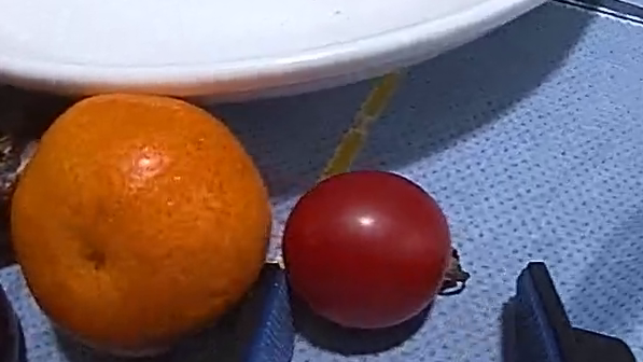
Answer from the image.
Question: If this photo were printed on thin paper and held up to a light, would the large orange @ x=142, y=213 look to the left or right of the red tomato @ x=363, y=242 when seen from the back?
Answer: right

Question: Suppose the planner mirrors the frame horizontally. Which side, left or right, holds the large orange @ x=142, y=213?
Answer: right

